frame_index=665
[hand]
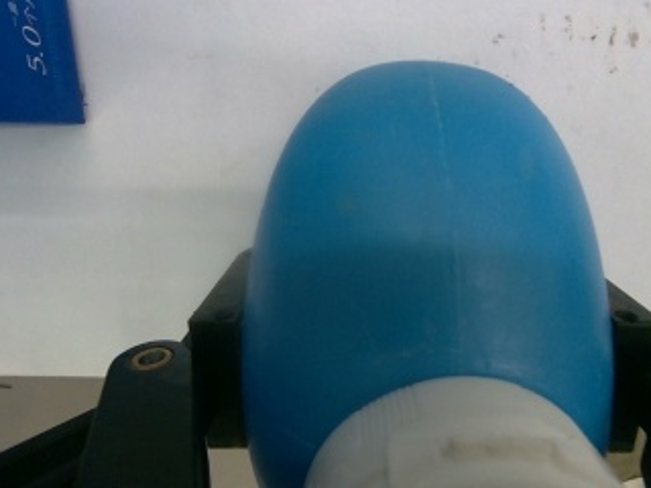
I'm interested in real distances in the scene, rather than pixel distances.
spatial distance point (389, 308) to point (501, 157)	3 centimeters
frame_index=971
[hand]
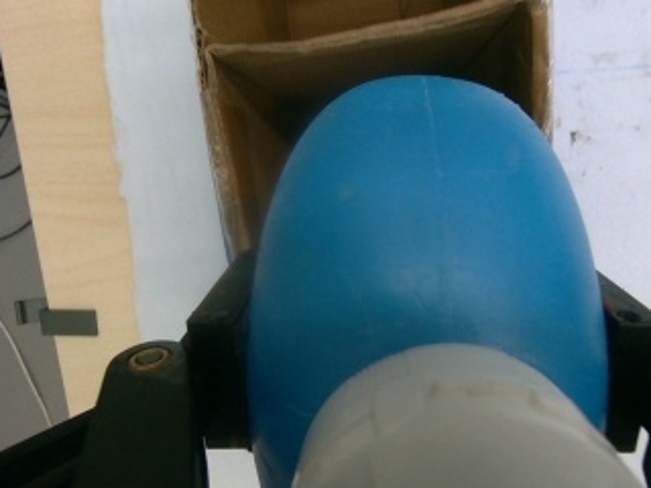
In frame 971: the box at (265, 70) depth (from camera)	15 centimeters
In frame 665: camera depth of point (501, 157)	8 centimeters
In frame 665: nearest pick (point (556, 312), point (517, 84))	point (556, 312)
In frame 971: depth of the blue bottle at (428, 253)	7 centimeters
